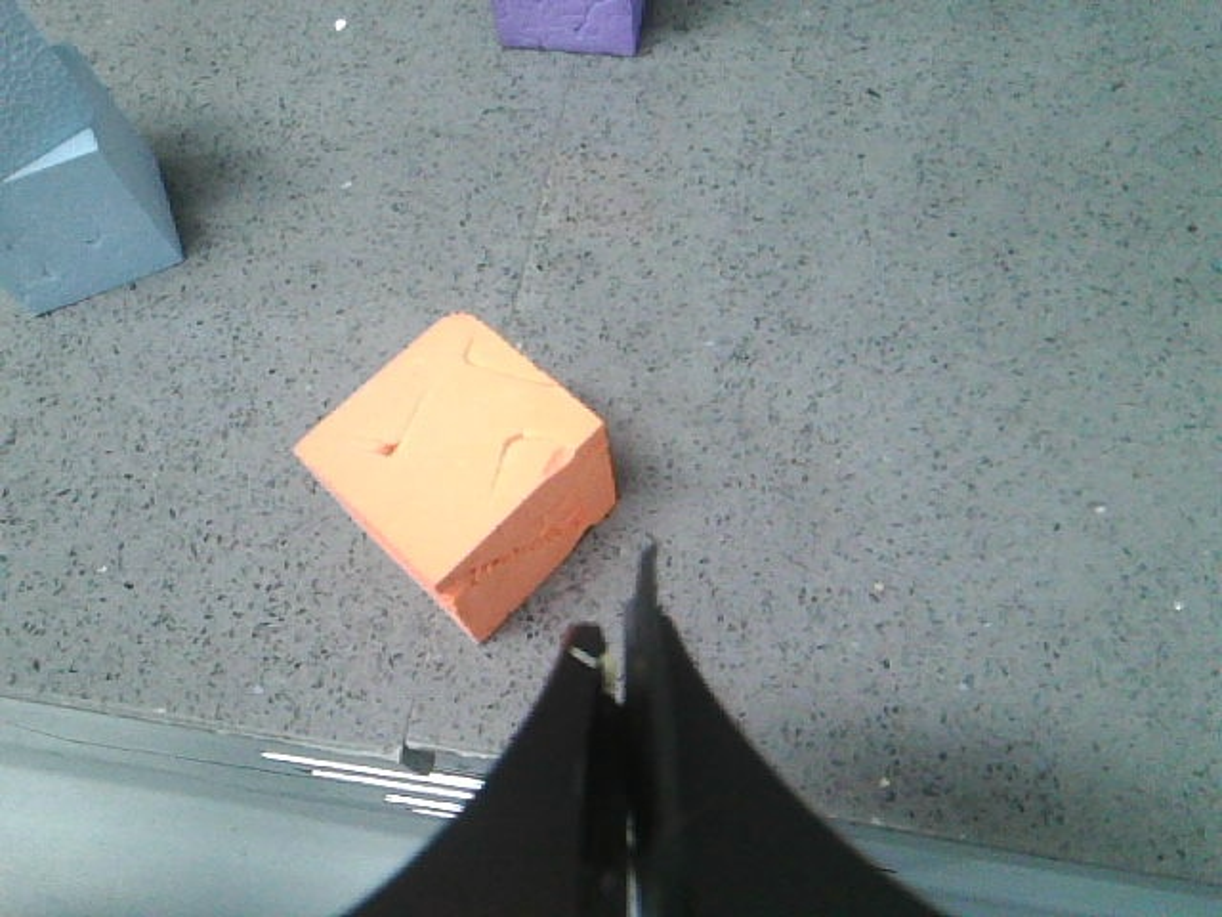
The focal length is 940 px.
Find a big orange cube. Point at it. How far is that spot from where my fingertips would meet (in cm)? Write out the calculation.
Where the fingertips would meet: pixel (628, 694), depth ≈ 11.7 cm
Big orange cube: pixel (461, 457), depth ≈ 25.2 cm
Forward = object depth − fingertip depth = 25.2 − 11.7 = 13.5 cm
Right of the fingertips ≈ -4.1 cm
Down from the fingertips ≈ -2.6 cm
Straight-line distance = √(forward² + right² + down²) = √(13.5² + (-4.1)² + (-2.6)²) = 14.3 cm
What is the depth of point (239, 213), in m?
0.374
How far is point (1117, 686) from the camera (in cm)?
27.1
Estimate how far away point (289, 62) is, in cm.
41.1
